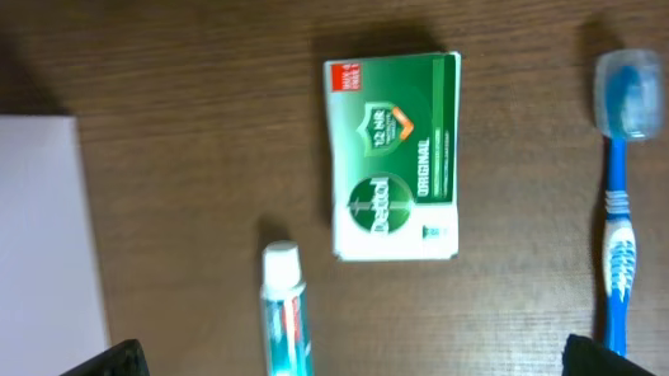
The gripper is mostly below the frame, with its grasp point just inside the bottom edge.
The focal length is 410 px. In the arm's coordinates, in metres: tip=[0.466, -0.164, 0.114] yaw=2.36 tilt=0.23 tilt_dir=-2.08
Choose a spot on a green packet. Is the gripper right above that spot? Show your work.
Green packet: at (391, 94)
Going straight down, the gripper lands at: (358, 246)
Offset right in the picture ~ 0.013 m
Offset up in the picture ~ 0.066 m
Picture right, in the arm's axes = (cos(yaw), sin(yaw)) = (cos(2.36), sin(2.36)) = (-0.710, 0.704)
Picture up, in the arm's axes = (-sin(yaw), cos(yaw)) = (-0.704, -0.710)
Move = offset right * picture right + offset up * picture up = 0.013 * (-0.710, 0.704) + 0.066 * (-0.704, -0.710) = (-0.056, -0.038) m
New position = tip + move = (0.466, -0.164) + (-0.056, -0.038) = (0.410, -0.202) m
Length of the move = sqrt((-0.056)**2 + (-0.038)**2) = 0.068 m
Lined up (within 0.02 m)? 0.068 >= 0.02, so no
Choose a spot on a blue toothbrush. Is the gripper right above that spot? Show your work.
Blue toothbrush: at (629, 92)
Going straight down, the gripper lands at: (358, 246)
Offset right in the picture ~ 0.111 m
Offset up in the picture ~ 0.068 m
Picture right, in the arm's axes = (cos(yaw), sin(yaw)) = (cos(2.36), sin(2.36)) = (-0.710, 0.704)
Picture up, in the arm's axes = (-sin(yaw), cos(yaw)) = (-0.704, -0.710)
Move = offset right * picture right + offset up * picture up = 0.111 * (-0.710, 0.704) + 0.068 * (-0.704, -0.710) = (-0.127, 0.030) m
New position = tip + move = (0.466, -0.164) + (-0.127, 0.030) = (0.339, -0.134) m
Length of the move = sqrt((-0.127)**2 + 0.030**2) = 0.130 m
Lined up (within 0.02 m)? 0.130 >= 0.02, so no
